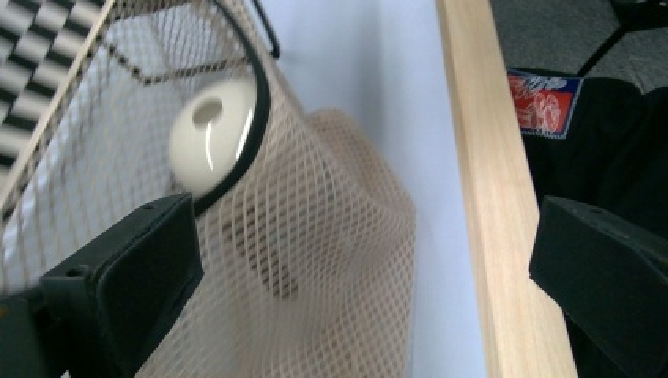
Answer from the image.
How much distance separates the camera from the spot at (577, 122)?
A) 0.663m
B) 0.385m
B) 0.385m
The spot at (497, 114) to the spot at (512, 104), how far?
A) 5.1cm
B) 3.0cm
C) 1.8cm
C) 1.8cm
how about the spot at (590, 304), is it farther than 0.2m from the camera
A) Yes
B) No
B) No
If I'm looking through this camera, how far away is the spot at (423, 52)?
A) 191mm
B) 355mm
B) 355mm
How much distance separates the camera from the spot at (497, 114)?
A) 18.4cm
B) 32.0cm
B) 32.0cm
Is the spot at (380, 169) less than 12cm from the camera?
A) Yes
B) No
B) No
